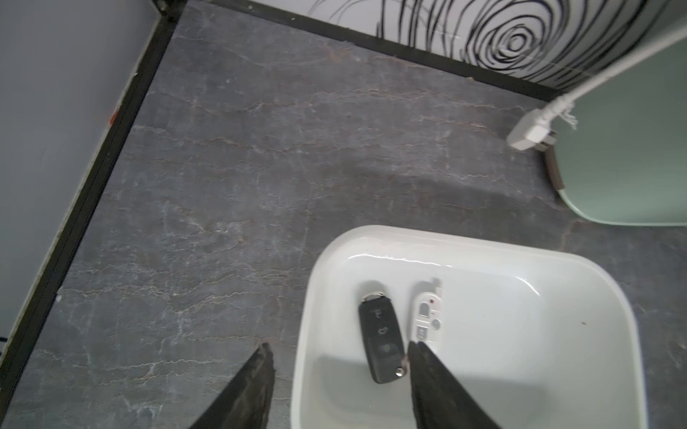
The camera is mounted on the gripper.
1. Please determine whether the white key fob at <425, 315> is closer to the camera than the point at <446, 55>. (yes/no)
Yes
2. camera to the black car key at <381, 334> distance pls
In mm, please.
Around 209 mm
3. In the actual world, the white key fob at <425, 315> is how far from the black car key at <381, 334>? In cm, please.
Around 5.1 cm
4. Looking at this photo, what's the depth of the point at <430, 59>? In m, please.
Around 0.305 m
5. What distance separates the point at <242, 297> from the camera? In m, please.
Around 0.227 m
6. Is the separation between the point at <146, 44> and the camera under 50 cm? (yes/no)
Yes
